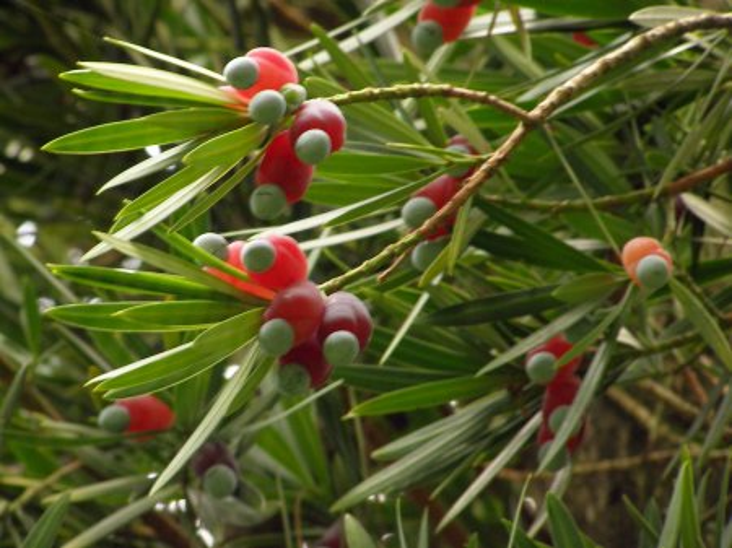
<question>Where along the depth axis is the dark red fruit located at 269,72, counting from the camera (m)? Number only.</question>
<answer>0.569</answer>
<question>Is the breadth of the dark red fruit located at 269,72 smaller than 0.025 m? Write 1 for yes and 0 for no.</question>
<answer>1</answer>
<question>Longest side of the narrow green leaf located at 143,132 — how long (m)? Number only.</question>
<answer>0.049</answer>
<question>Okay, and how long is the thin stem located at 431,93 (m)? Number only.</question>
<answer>0.050</answer>
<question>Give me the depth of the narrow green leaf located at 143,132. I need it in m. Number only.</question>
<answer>0.570</answer>
